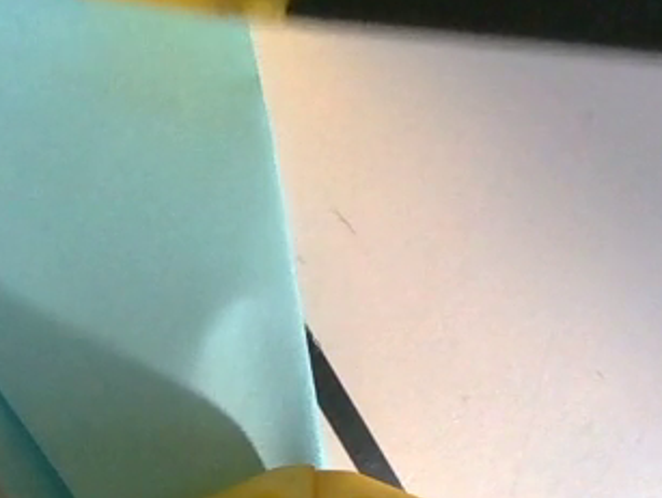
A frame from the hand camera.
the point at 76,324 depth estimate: 86mm
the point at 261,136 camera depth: 99mm
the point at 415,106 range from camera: 111mm
